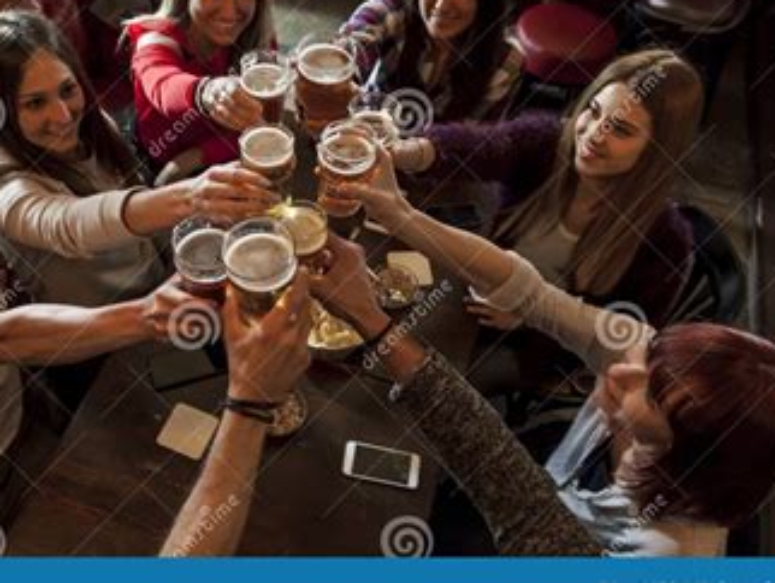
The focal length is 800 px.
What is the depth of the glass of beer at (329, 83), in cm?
210.0
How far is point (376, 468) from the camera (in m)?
1.791
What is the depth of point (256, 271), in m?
1.503
